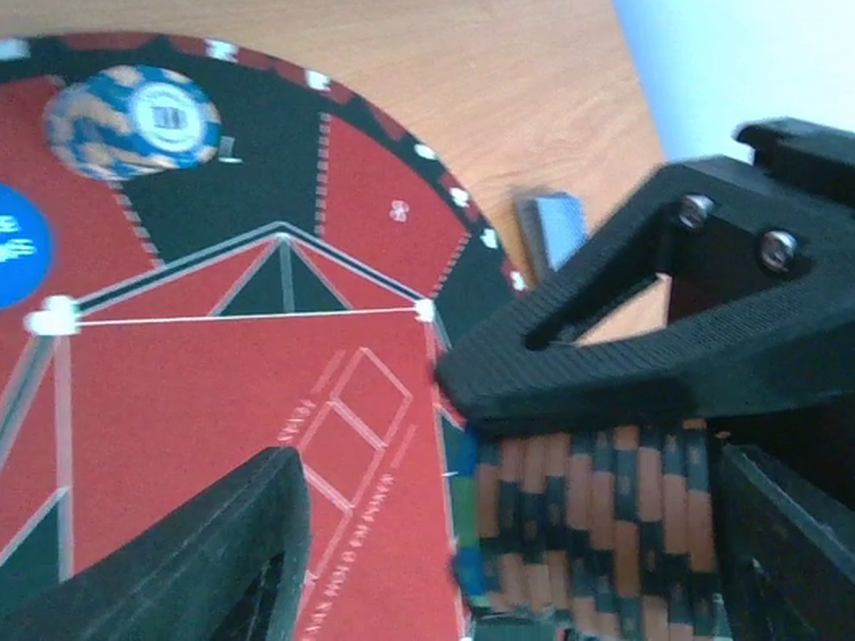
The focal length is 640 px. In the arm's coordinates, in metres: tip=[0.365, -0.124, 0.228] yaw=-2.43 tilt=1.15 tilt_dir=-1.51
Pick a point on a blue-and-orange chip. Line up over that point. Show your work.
Blue-and-orange chip: at (135, 123)
Where the gripper would land: (507, 486)
Gap right in the image: about -0.004 m
Gap up in the image: about 0.129 m
Image right, in the arm's axes = (cos(yaw), sin(yaw)) = (cos(-2.43), sin(-2.43)) = (-0.757, -0.653)
Image up, in the arm's axes = (-sin(yaw), cos(yaw)) = (0.653, -0.757)
Move = gap right * image right + gap up * image up = -0.004 * (-0.757, -0.653) + 0.129 * (0.653, -0.757) = (0.087, -0.095) m
Goal = tip + move = (0.365, -0.124) + (0.087, -0.095) = (0.452, -0.219) m
Distance to move = sqrt(0.087^2 + (-0.095)^2) = 0.129 m
Lined up before moving (within 0.02 m)? 0.129 >= 0.02, so no
